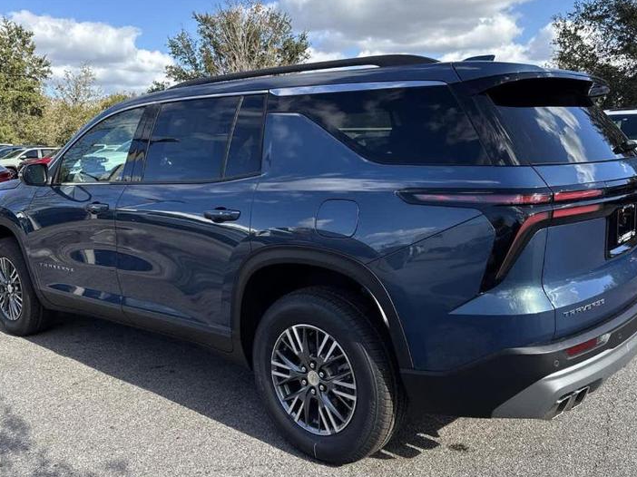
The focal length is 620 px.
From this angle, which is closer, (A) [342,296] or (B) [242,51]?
(A) [342,296]

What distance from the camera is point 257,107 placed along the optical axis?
11.1 ft

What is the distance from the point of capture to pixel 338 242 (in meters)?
2.83

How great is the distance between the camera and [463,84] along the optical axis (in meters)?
2.70

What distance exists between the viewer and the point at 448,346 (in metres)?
2.62

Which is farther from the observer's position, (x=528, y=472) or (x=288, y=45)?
(x=288, y=45)

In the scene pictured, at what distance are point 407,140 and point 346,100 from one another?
0.44 m

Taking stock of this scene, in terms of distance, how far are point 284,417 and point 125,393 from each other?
1.33 m

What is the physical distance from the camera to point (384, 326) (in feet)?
9.40

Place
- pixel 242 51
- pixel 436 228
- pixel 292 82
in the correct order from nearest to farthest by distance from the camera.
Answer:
1. pixel 436 228
2. pixel 292 82
3. pixel 242 51

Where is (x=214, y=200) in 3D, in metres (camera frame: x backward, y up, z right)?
(-3.41, 0.21, -0.57)

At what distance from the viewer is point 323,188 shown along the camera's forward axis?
2953 millimetres

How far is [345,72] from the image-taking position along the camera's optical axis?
315 cm

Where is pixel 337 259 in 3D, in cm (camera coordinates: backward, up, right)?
(-284, -10, 8)

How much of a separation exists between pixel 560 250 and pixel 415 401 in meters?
0.90

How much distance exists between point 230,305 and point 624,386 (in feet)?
8.24

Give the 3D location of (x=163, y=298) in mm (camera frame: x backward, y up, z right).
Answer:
(-3775, -366, -940)

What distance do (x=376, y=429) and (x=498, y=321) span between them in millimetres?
802

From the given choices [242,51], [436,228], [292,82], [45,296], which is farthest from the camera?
[242,51]

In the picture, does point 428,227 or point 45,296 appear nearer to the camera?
point 428,227

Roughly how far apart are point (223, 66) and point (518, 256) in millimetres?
28734

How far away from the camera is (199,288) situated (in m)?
3.53

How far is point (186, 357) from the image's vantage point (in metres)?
4.64
